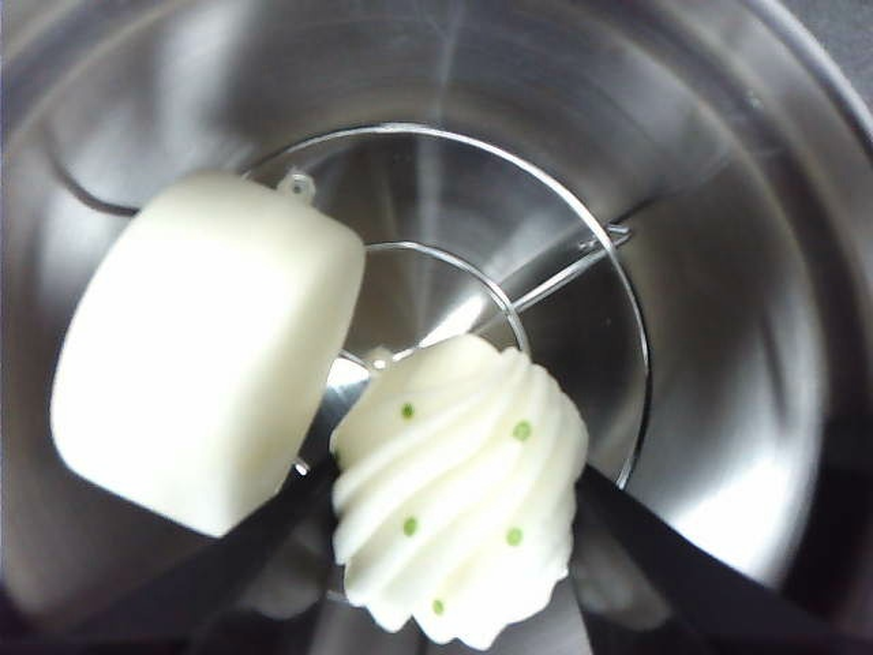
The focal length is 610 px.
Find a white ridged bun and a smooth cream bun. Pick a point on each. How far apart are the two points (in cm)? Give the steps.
White ridged bun: at (457, 491), depth ≈ 10.8 cm
Smooth cream bun: at (205, 350), depth ≈ 9.2 cm
Offset in the image plane ≈ 4.6 cm
Depth offset = 10.8 − 9.2 = 1.6 cm
Total distance = √(offset in the image plane² + depth offset²) = √(4.6² + 1.6²) = 4.9 cm
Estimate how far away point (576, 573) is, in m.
0.11
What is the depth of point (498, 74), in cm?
12.9
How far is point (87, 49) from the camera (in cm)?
11.3
